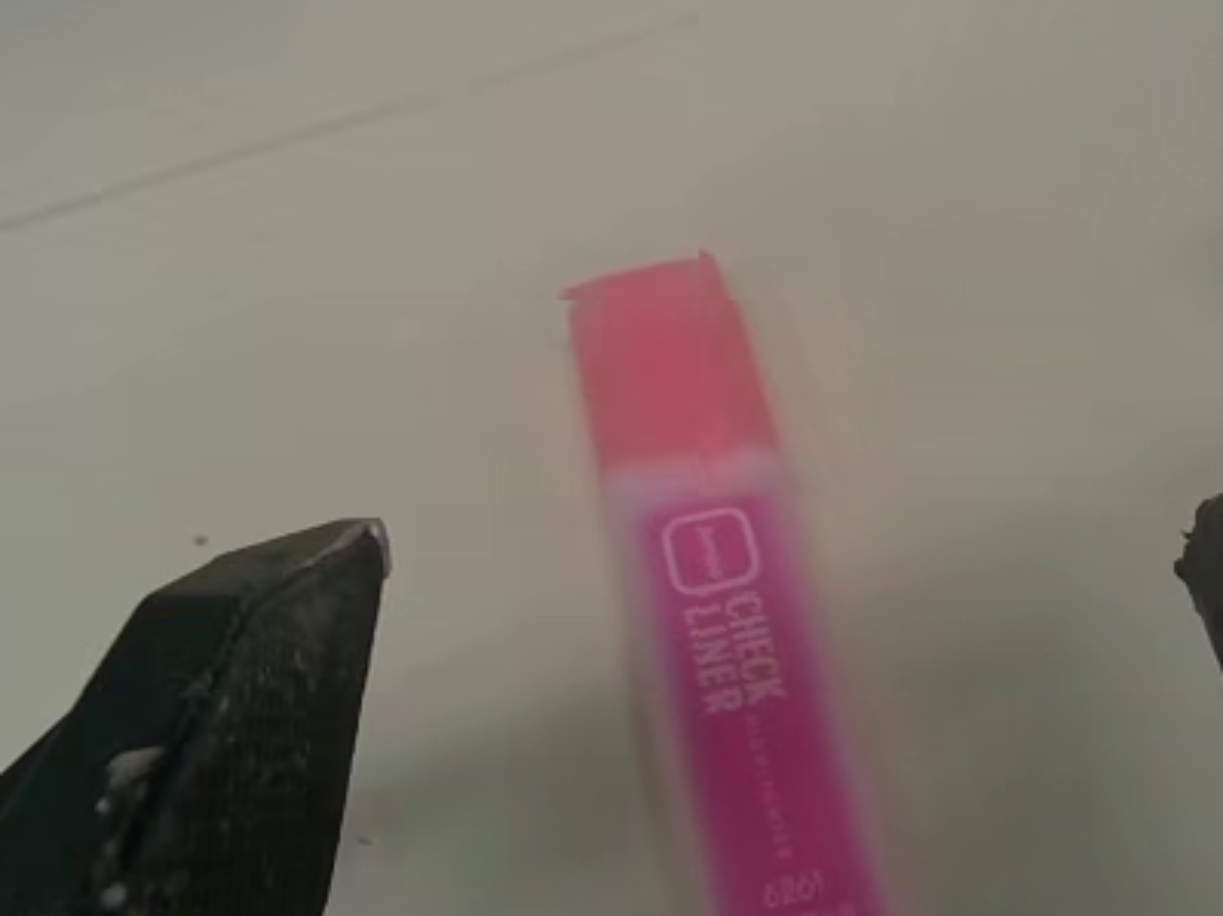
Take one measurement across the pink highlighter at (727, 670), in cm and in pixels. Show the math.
True span ≈ 2.0 cm
Opposite edges: (653, 689), (819, 648)
Apparent span = √((819 − 653)² + (689 − 648)²) = 171 px
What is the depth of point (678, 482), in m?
0.157
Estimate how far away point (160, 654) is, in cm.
7.2
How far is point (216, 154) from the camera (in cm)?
21.6
